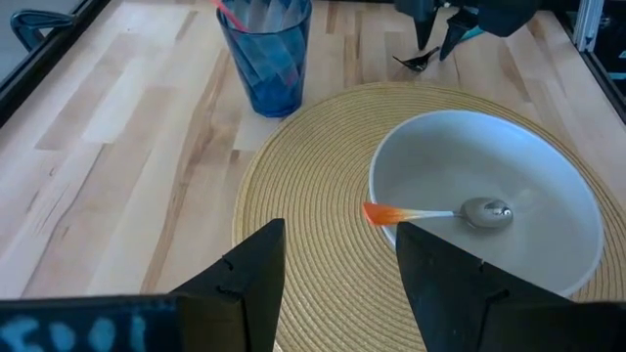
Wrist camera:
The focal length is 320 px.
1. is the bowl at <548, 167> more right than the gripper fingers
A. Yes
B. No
A
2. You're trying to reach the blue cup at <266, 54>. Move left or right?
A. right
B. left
B
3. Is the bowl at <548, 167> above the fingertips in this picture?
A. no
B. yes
B
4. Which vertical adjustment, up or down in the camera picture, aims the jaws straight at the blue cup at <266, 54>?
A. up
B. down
A
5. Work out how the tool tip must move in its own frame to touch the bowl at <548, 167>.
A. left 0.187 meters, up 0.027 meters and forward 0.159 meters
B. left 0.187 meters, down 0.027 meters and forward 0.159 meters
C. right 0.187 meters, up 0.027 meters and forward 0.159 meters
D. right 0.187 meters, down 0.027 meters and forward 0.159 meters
D
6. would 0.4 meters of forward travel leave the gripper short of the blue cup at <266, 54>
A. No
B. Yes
A
